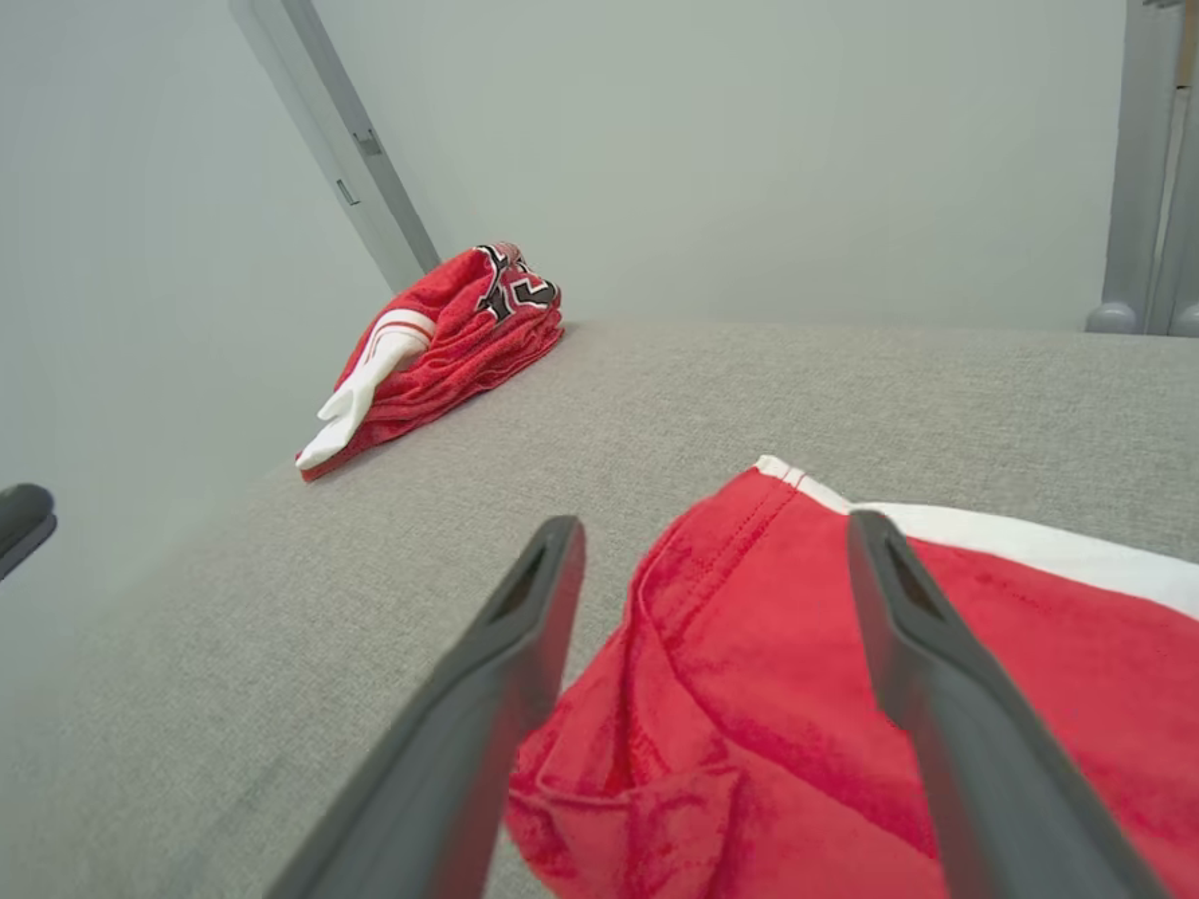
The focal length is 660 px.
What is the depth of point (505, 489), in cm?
35.6
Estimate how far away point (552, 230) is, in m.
0.915
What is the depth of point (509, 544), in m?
0.316
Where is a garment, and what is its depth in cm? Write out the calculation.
Position in the image: (467, 326)
Edge pixels: (325, 420), (540, 277)
Size in pixels = sqrt((540 - 325)^2 + (420 - 277)^2) = 258 px
Actual size: about 18.5 cm
Depth = focal length * actual size / size in pixels = 660 * 18.5 / 258 = 47.3 cm
